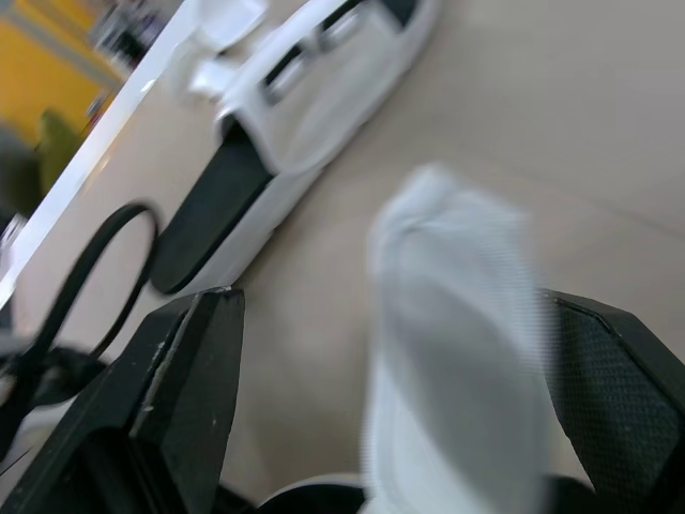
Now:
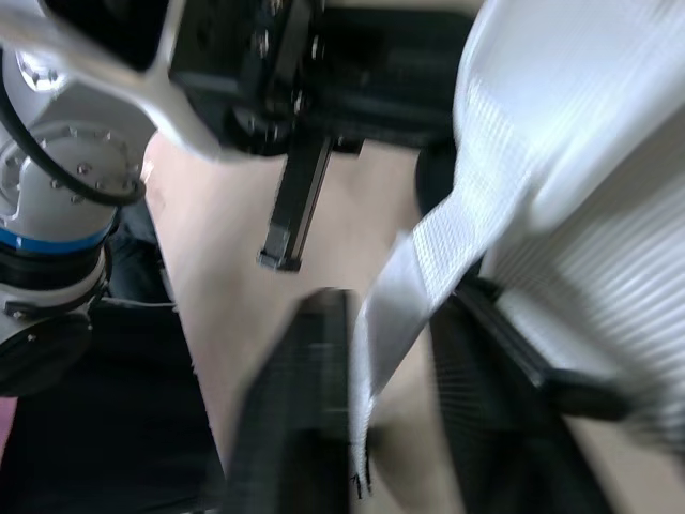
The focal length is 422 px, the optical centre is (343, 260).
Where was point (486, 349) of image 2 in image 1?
on the gripper
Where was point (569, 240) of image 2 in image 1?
out of view
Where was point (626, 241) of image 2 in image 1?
out of view
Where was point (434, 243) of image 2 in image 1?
out of view
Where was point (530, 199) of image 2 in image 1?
out of view
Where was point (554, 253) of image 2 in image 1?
out of view
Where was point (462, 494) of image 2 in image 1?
on the gripper
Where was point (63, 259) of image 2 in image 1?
out of view
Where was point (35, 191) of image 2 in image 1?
out of view
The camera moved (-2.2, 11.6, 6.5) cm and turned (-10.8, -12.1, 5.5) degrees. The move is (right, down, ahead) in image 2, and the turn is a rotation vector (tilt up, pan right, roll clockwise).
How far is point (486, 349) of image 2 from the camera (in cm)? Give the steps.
Same point in image 1: it moves with the camera, so can't triangulate
Estimated depth ≈ 6.6 cm
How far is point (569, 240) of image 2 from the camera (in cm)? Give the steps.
Same point in image 1: out of view, so can't triangulate
Estimated depth ≈ 7.3 cm
